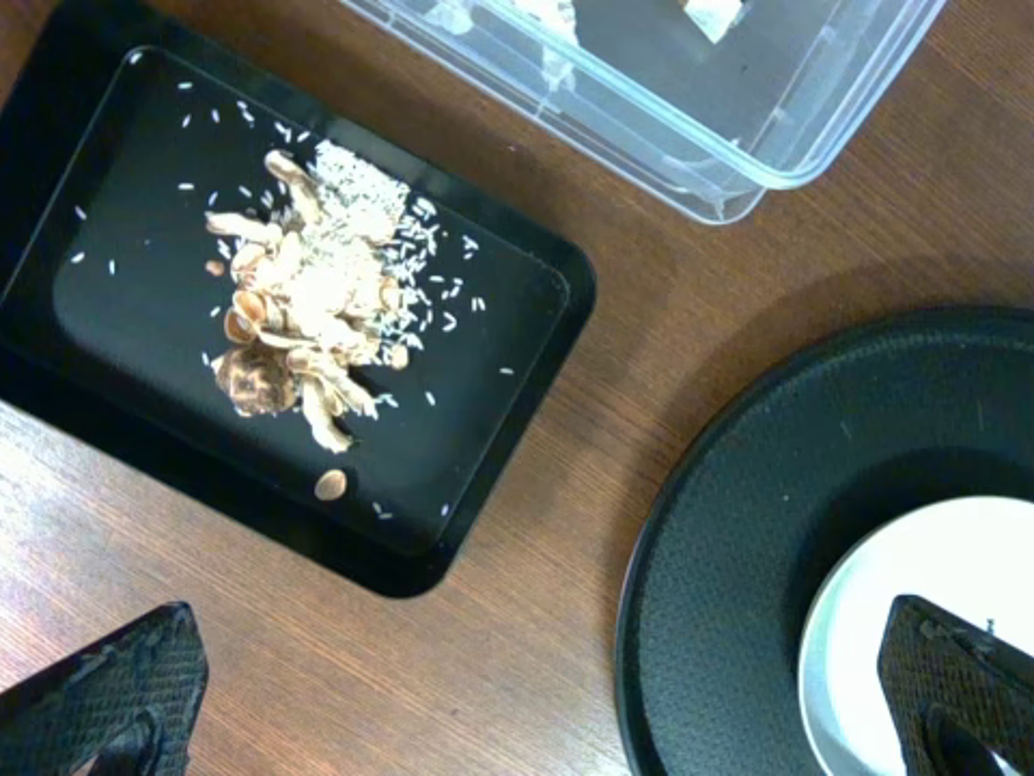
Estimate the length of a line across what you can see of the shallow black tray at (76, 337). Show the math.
Physical size ≈ 19.9 cm
Edge pixels: (158, 476), (343, 119)
Size in pixels = sqrt((343 - 158)^2 + (476 - 119)^2) = 402 px
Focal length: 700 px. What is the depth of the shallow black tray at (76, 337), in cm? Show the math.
Depth = focal length * physical size / size in pixels = 700 * 19.9 / 402 = 34.7 cm
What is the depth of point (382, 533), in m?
0.369
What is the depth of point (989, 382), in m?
0.375
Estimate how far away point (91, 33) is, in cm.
32.9
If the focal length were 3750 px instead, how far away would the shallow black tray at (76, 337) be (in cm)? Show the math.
Depth = focal length * physical size / size in pixels = 3750 * 19.9 / 402 = 185.6 cm
